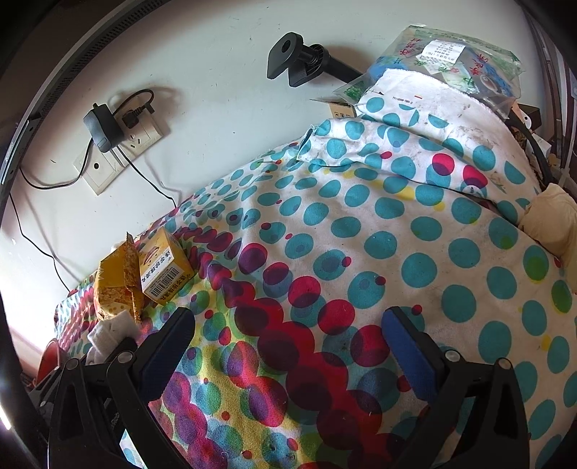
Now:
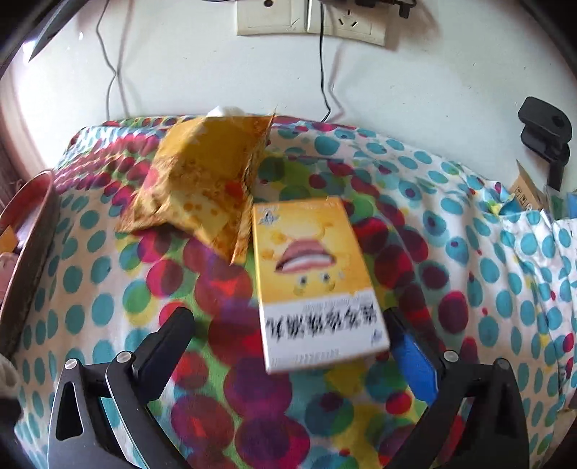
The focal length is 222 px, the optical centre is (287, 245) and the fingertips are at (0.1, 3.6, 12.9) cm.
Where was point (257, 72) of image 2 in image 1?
[123, 208]
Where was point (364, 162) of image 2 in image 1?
[190, 218]
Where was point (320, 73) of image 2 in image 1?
[149, 183]
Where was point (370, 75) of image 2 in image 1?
[172, 158]
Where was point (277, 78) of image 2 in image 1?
[134, 204]
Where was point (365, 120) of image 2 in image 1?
[196, 185]
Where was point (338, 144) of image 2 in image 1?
[175, 219]
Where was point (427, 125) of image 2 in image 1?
[228, 151]
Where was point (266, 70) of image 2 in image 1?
[125, 204]
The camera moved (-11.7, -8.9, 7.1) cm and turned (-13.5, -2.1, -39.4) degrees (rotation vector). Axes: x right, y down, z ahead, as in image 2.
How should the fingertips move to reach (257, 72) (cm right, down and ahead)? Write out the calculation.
Match in image 1: (123, 208)
Lens distortion: too large to triangulate
Depth by eye ≈ 21.4 cm
Right of the camera ≈ -3.8 cm
Down from the camera ≈ -21.5 cm
Offset = (right, down, depth) - fingertips = (-3.8, -21.5, 21.4) - (0.1, 3.6, 12.9) = (-3.9, -25.1, 8.5) cm
Between the fingers? no
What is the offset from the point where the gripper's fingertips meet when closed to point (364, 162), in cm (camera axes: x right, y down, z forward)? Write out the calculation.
Match in image 1: (190, 218)
Lens distortion: too large to triangulate
Depth by eye ≈ 18.1 cm
Right of the camera ≈ 6.9 cm
Down from the camera ≈ -7.4 cm
Offset = (right, down, depth) - fingertips = (6.9, -7.4, 18.1) - (0.1, 3.6, 12.9) = (6.8, -11.0, 5.2) cm
Between the fingers? no
